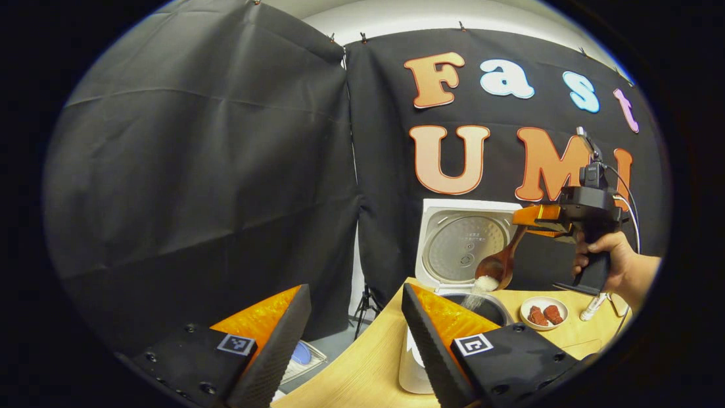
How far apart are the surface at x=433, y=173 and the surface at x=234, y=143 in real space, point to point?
About 73.8 centimeters.

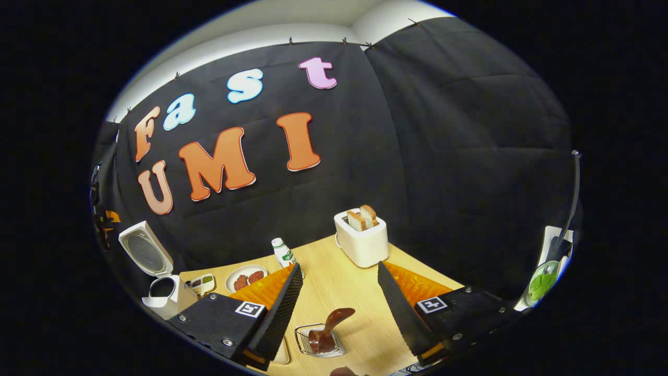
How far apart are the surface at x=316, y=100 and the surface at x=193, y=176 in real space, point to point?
About 72.3 centimeters.

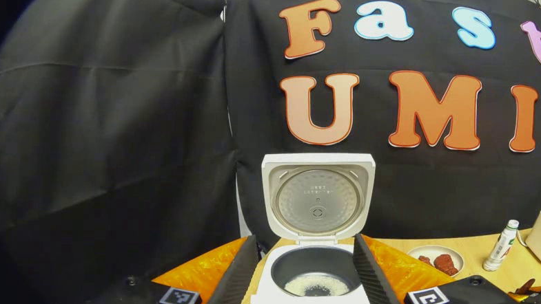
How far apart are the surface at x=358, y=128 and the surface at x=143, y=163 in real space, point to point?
About 75.5 centimeters.

